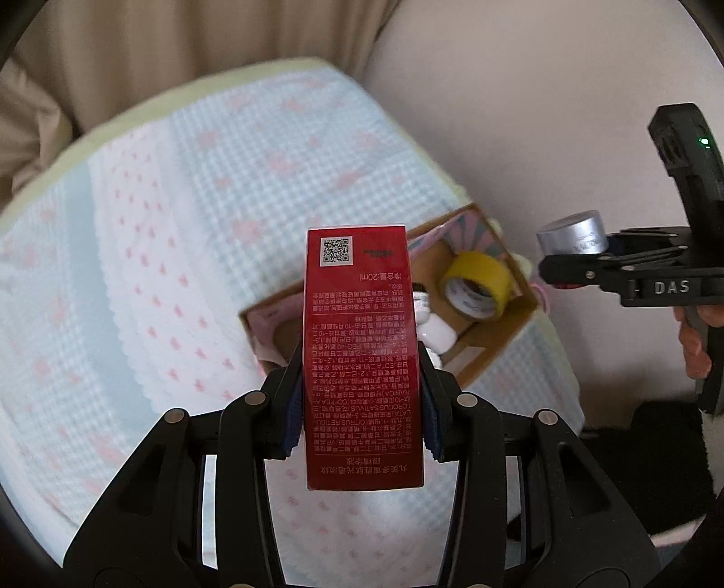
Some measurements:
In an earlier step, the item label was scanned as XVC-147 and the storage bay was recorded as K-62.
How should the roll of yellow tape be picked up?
It should be grasped by its rim, with the jaws kept clear of the neighbouring items.
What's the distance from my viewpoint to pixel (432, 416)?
0.075 metres.
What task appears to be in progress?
Moving items into or out of an open box
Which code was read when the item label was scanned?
The item label was scanned as XVC-147.
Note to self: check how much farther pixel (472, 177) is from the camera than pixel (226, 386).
0.330 metres.
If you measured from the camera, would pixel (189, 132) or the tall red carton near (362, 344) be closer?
The tall red carton near (362, 344).
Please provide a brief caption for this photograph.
Gripper view above a patterned bedspread
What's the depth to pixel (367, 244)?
0.105 metres.
